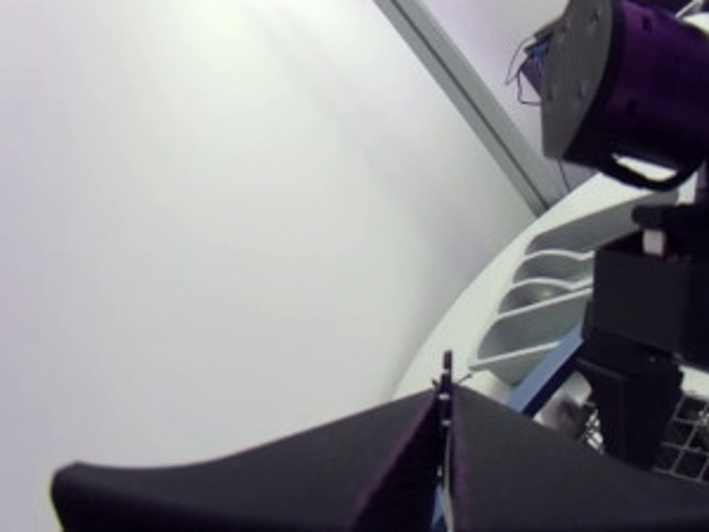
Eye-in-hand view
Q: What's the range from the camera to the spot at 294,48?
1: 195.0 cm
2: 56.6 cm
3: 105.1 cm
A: 3: 105.1 cm
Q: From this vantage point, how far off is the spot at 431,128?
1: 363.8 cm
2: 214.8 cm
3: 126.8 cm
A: 3: 126.8 cm
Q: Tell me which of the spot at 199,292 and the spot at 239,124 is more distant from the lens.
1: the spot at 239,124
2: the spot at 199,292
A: 1: the spot at 239,124
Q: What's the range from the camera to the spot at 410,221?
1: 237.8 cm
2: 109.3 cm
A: 2: 109.3 cm
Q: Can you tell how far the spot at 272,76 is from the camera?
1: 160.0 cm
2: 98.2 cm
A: 2: 98.2 cm
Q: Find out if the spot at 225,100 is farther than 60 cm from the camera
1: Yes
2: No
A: 1: Yes
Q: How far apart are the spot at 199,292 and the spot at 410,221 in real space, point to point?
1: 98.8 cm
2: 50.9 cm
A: 2: 50.9 cm
